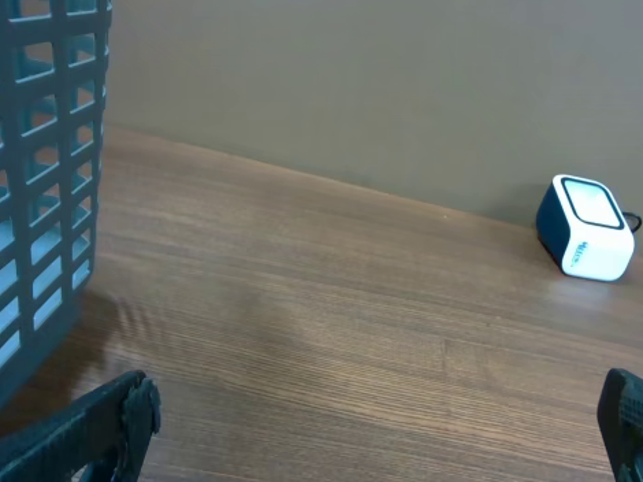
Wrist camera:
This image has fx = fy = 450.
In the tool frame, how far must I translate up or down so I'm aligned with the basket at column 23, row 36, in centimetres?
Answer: 6.7 centimetres up
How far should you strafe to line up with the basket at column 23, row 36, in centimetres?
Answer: 13.6 centimetres left
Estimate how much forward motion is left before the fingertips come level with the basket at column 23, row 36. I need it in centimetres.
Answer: 11.5 centimetres
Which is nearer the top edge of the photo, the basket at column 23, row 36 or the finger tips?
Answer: the basket at column 23, row 36
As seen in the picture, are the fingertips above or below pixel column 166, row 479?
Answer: above
